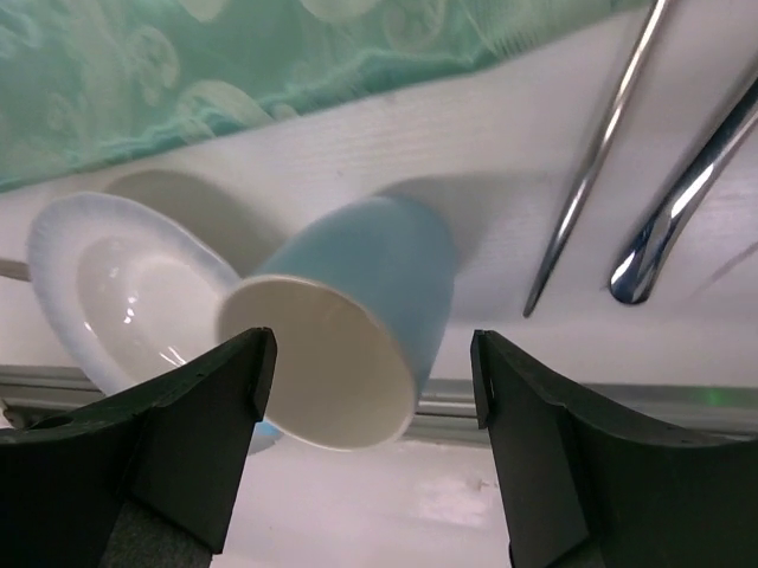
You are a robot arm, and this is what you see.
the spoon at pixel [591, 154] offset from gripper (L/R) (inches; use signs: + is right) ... 3.5
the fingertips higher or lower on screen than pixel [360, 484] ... higher
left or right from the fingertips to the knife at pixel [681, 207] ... right
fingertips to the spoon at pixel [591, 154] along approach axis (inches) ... 3.3
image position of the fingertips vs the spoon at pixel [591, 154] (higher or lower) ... lower
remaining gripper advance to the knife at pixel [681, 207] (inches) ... 2.5
